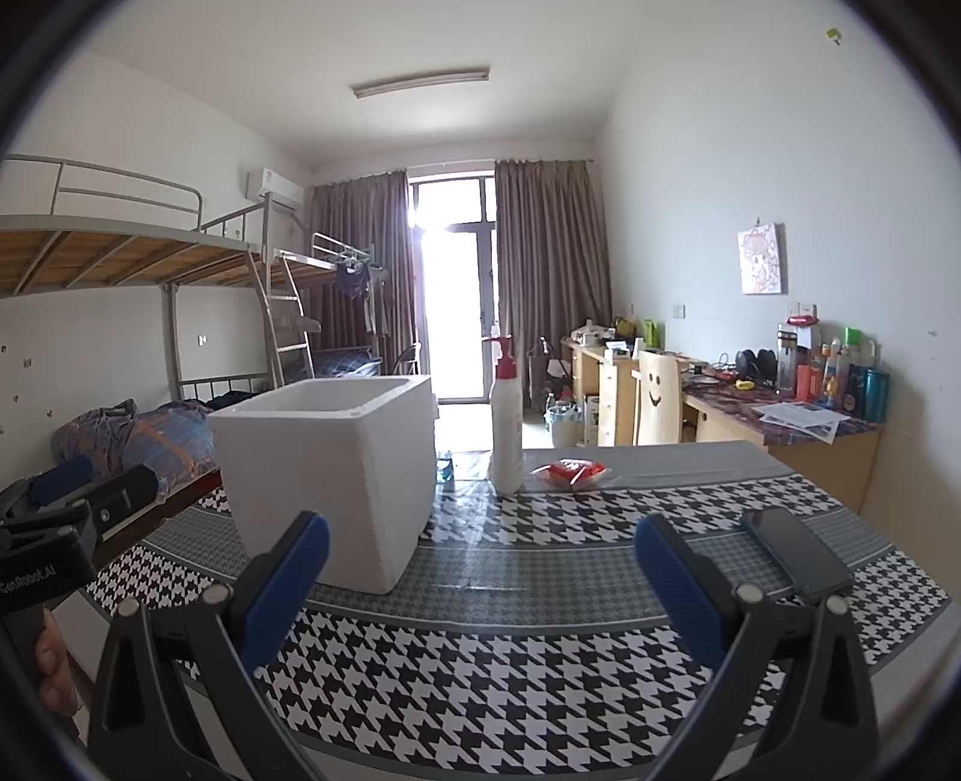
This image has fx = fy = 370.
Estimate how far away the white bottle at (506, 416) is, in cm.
46.8
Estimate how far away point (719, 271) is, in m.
1.521
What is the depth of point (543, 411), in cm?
348.4
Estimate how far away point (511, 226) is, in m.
3.566
